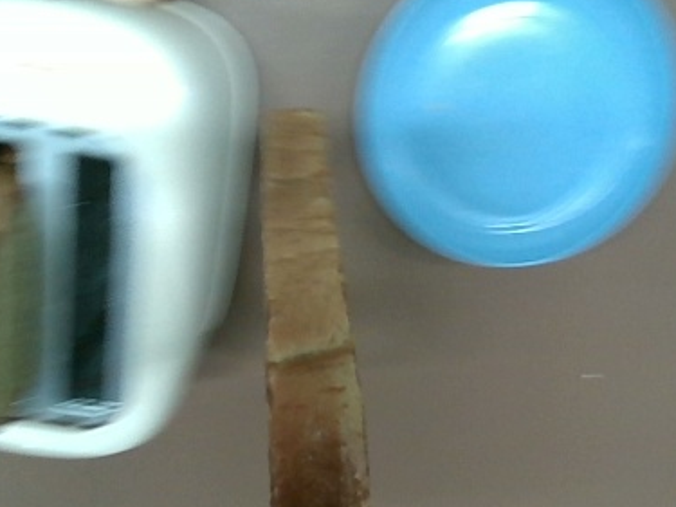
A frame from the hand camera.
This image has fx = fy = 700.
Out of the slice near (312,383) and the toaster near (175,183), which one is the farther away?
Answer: The toaster, I'd say.
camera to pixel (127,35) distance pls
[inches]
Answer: The depth is 11.7 in.
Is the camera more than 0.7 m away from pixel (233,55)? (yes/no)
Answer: No.
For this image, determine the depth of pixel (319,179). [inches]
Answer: 6.1 in.
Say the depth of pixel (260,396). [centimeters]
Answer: Roughly 52.8 cm.
